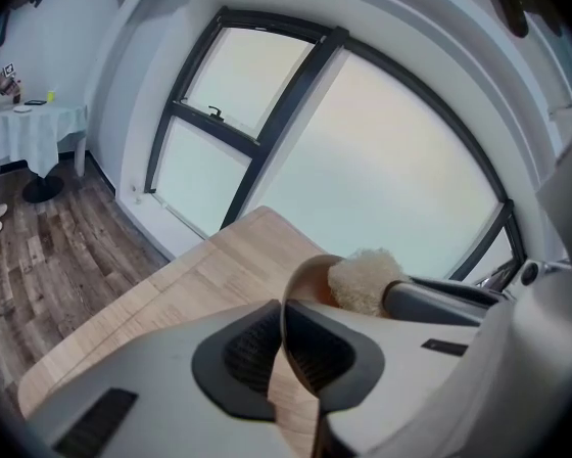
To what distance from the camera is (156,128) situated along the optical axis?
0.817 metres

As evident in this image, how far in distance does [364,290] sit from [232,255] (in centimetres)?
28.3

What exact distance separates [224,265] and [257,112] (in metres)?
0.918

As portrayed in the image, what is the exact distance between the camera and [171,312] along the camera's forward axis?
171 mm

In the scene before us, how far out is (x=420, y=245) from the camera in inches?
33.49

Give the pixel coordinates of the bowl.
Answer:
(307, 277)

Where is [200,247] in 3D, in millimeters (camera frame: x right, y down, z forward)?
(-172, 40, 286)

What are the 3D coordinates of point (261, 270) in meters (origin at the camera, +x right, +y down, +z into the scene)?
(-0.054, 0.094, 0.340)

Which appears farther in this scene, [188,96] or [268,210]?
[188,96]

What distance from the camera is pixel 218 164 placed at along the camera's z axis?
91.6cm

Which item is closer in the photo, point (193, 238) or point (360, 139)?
point (360, 139)

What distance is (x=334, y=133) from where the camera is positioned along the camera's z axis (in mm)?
755

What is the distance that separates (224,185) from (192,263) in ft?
2.711

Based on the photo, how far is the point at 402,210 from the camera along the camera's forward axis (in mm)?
809

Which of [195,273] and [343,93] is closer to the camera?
[195,273]

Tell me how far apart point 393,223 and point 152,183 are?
1918mm

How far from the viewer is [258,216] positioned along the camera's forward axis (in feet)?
1.751

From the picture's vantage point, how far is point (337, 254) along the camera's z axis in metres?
0.997
